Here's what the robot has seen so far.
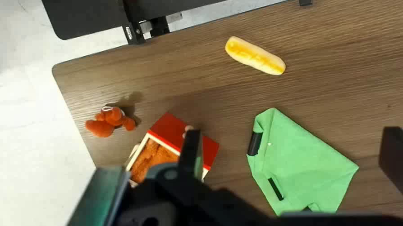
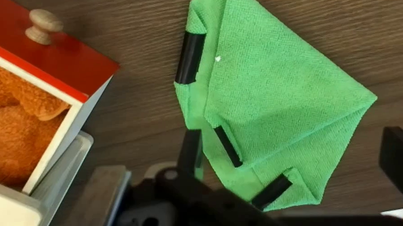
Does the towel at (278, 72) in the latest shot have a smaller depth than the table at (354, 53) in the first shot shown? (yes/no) Yes.
